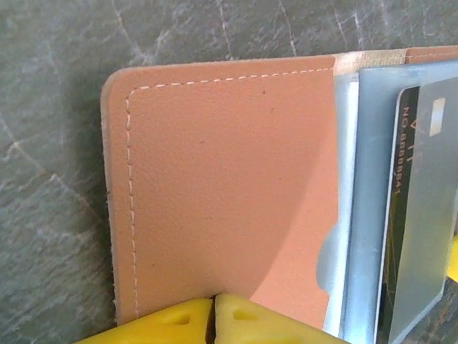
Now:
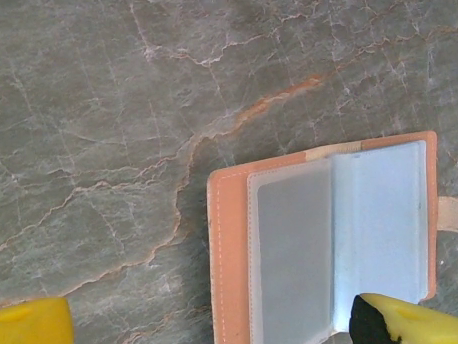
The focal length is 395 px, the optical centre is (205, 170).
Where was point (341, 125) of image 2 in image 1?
out of view
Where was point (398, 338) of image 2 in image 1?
on the gripper
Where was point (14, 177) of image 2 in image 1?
out of view
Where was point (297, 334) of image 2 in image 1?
out of view
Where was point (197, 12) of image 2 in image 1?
out of view
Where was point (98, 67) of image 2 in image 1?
out of view
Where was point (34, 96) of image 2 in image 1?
out of view
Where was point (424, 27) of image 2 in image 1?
out of view
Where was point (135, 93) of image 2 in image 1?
out of view
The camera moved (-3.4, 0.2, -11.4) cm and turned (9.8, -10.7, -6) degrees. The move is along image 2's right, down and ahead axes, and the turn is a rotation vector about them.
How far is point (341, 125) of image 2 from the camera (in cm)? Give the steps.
In image 1: out of view, so can't triangulate
Depth by eye: about 20.5 cm
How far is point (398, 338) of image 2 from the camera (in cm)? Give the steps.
In image 1: it moves with the camera, so can't triangulate
Depth by eye: about 7.0 cm
